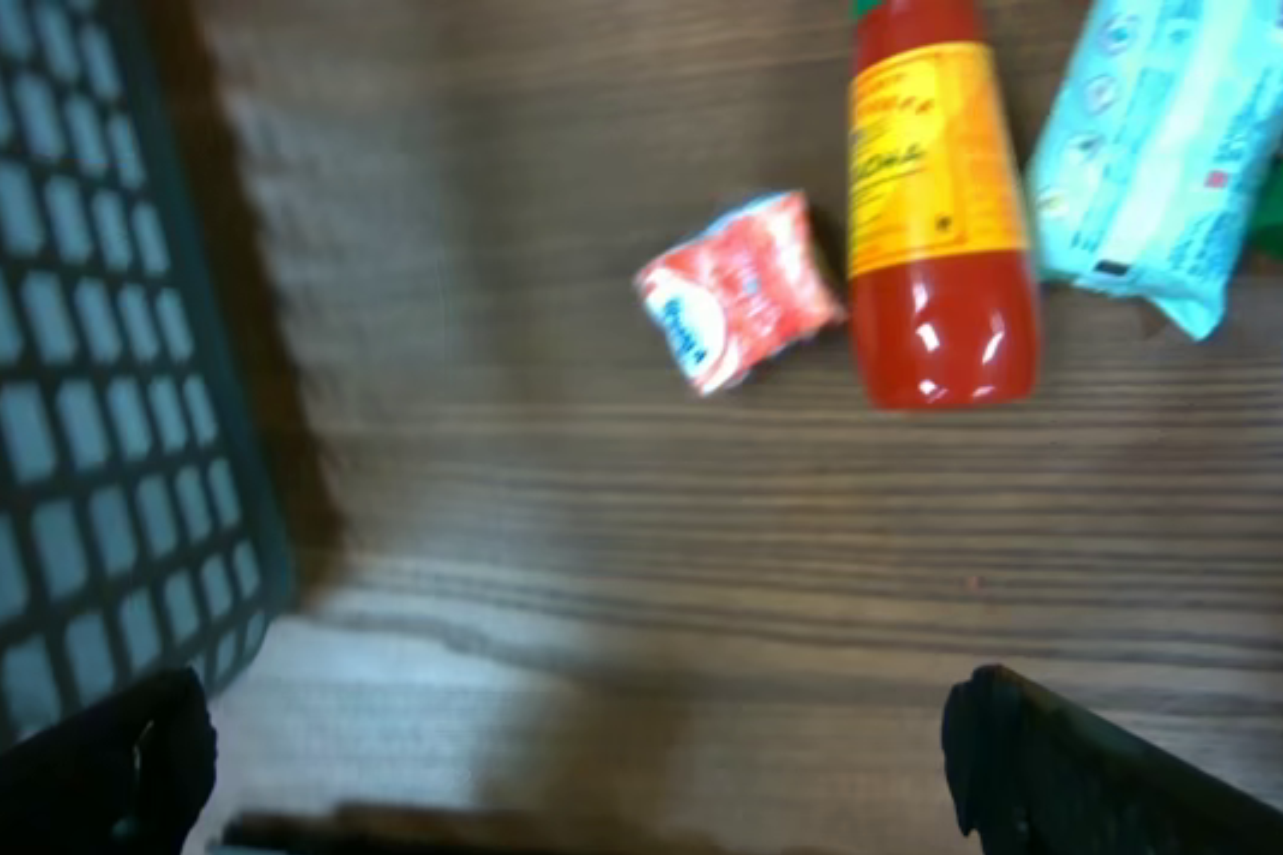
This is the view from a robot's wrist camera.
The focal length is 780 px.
> Could you tell me the width of the package at column 736, row 289? (Unit: millimetres) No need to be exact.
about 63 mm
> Taking depth into account, what's the distance between the bottle at column 943, row 279 and the package at column 736, row 289? (Unit: millimetres) No need to be exact.
about 73 mm
> I'd like the distance from the camera to the package at column 736, row 289. (Unit: millimetres) No need to be exact.
about 296 mm
